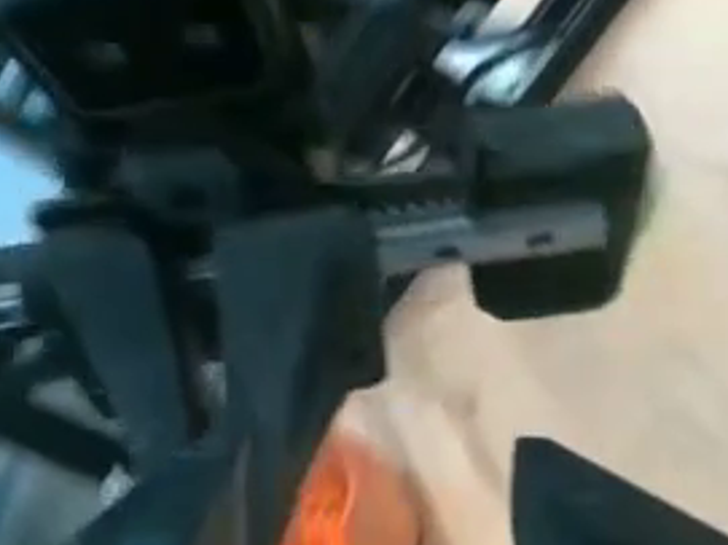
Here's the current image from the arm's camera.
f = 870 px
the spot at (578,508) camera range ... 0.085 m
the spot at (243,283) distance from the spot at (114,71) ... 0.047 m
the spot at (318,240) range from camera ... 0.166 m
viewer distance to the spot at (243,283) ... 0.165 m
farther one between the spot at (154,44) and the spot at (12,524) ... the spot at (12,524)
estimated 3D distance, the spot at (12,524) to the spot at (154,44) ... 4.085 m
